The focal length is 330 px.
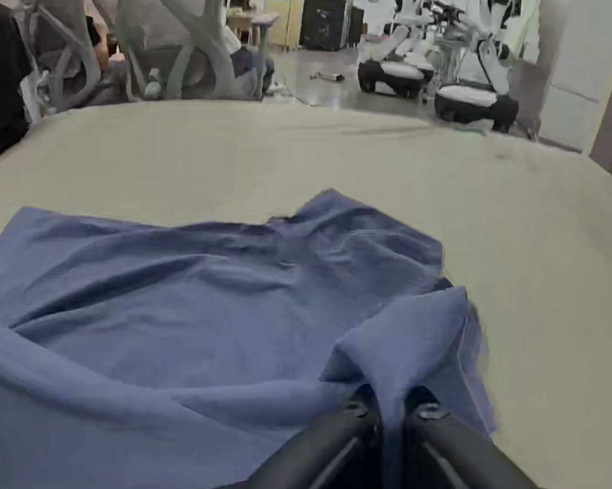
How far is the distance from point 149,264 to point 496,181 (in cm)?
54.5

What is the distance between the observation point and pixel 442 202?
1.448 ft

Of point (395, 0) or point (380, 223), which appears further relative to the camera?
point (395, 0)

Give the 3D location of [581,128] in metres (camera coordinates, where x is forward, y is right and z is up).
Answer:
(2.021, 2.317, 1.056)

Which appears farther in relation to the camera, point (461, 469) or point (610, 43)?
point (610, 43)

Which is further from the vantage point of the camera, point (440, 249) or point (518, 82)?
point (518, 82)

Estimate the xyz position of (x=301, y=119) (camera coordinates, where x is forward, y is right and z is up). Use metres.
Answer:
(0.740, -0.021, 0.291)

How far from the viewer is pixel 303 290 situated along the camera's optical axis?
11.53 inches

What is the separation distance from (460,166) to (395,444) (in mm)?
576

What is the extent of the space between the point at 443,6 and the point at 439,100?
0.793 metres

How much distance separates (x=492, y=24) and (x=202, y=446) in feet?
9.264

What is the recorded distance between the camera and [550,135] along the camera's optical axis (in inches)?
86.36

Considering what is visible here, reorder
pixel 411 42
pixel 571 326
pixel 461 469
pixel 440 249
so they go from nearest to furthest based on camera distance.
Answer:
pixel 461 469 → pixel 571 326 → pixel 440 249 → pixel 411 42

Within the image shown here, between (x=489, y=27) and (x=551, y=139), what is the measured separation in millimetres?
1154

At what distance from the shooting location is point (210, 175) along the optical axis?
0.505m

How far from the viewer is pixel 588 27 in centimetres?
152.4

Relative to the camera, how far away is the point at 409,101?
3087mm

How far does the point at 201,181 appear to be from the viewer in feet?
1.598

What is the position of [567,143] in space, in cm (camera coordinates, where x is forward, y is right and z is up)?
(214.9, 224.8, 93.6)

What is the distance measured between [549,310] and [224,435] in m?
0.317

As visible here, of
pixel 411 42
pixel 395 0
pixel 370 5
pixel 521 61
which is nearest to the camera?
pixel 521 61

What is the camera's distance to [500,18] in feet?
5.836

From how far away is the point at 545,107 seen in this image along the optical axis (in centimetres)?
208.9
